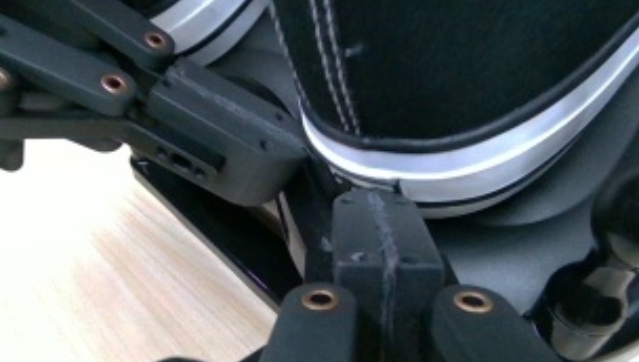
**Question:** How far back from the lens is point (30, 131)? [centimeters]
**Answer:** In this image, the depth of point (30, 131) is roughly 10.2 centimeters.

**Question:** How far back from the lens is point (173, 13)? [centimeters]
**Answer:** In this image, the depth of point (173, 13) is roughly 17.8 centimeters.

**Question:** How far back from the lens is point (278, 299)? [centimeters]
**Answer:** In this image, the depth of point (278, 299) is roughly 22.5 centimeters.

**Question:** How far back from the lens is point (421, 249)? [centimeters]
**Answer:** In this image, the depth of point (421, 249) is roughly 7.9 centimeters.

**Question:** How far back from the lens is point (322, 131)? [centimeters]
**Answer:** In this image, the depth of point (322, 131) is roughly 12.9 centimeters.

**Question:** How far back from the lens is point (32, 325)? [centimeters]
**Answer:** In this image, the depth of point (32, 325) is roughly 23.2 centimeters.

